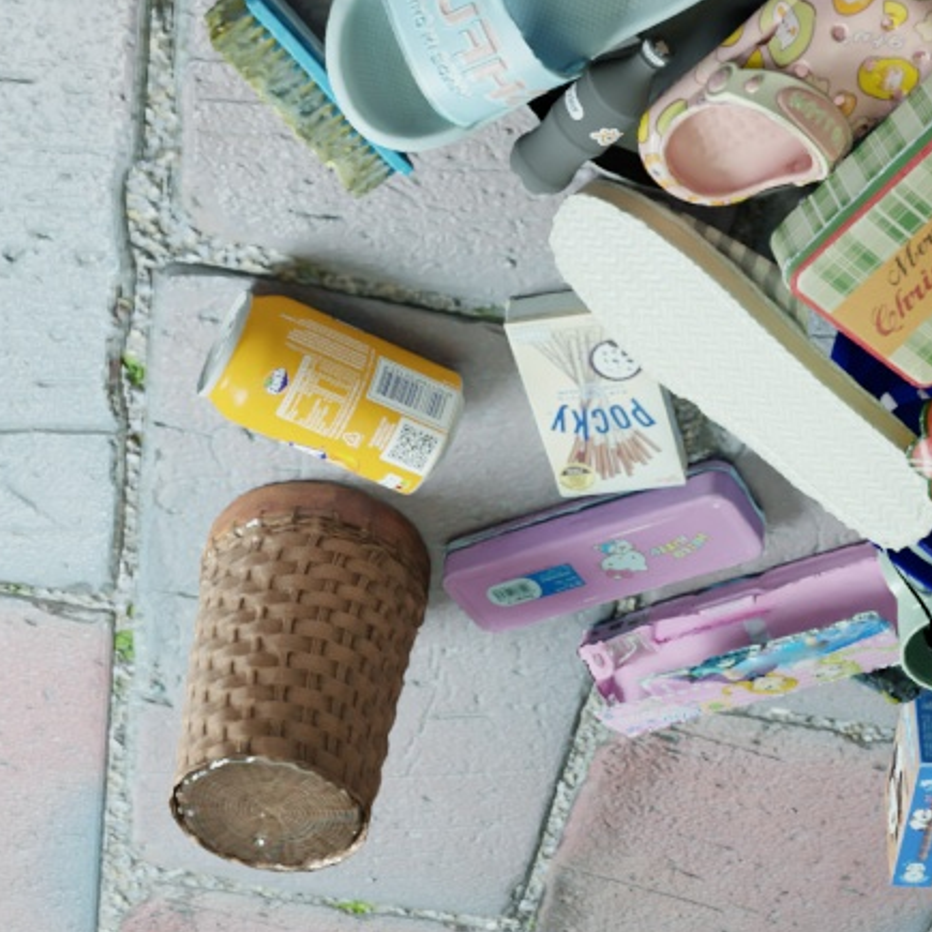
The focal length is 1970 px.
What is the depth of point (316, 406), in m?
1.121
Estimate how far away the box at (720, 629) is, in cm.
131.4
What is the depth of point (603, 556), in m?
1.268
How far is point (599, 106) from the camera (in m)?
0.991
